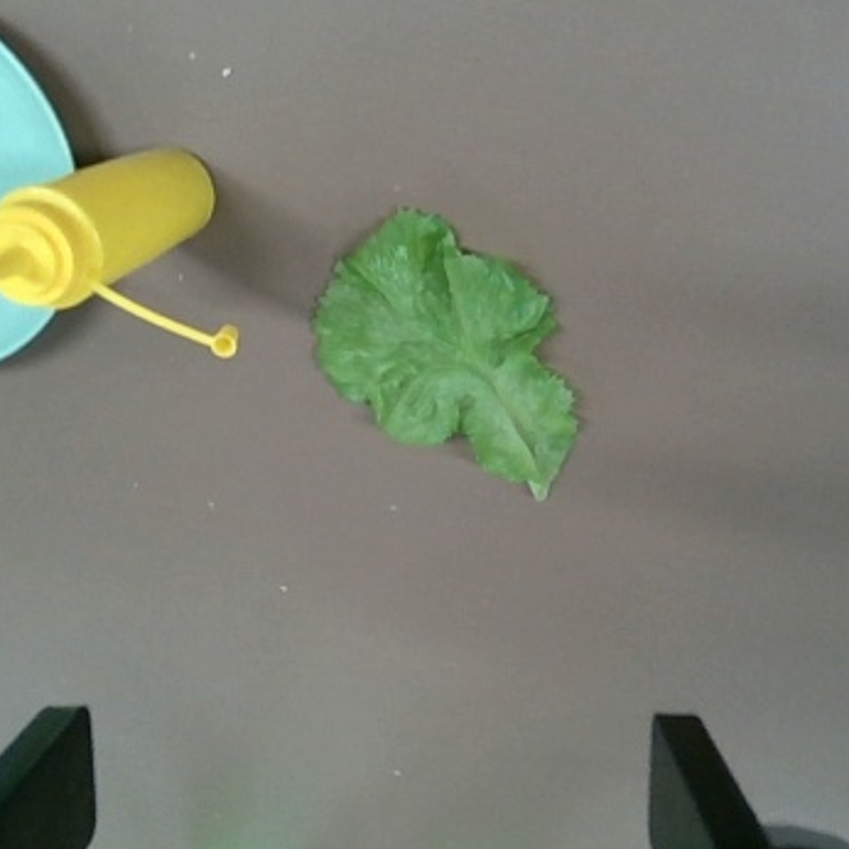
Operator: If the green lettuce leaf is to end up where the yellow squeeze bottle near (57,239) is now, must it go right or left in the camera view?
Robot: Left.
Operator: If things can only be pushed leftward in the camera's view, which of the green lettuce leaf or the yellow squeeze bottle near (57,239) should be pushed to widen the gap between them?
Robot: The yellow squeeze bottle.
